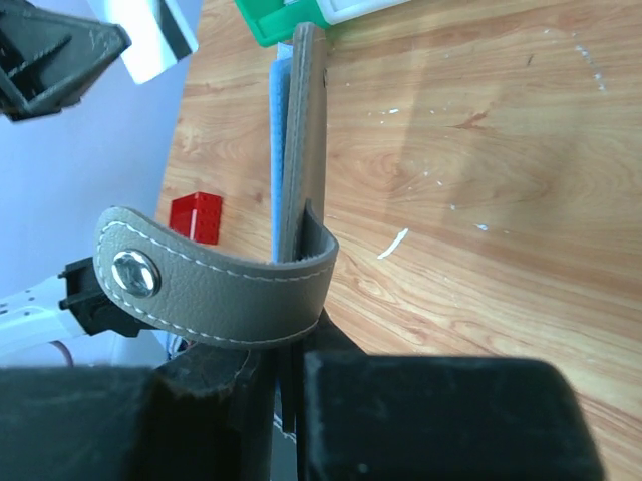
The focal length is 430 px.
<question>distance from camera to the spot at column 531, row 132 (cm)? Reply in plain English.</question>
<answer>Somewhere near 25.2 centimeters.</answer>
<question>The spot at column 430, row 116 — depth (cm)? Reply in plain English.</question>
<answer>Maybe 31.0 centimeters.</answer>
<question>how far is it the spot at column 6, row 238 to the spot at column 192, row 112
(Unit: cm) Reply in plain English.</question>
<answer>I get 37.0 centimeters.</answer>
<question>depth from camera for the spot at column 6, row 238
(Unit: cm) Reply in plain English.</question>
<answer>I'd say 68.1 centimeters.</answer>
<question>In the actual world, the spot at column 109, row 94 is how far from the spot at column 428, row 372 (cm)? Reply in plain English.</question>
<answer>81.8 centimeters or so.</answer>
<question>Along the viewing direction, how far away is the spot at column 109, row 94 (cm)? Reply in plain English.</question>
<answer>71.7 centimeters or so.</answer>
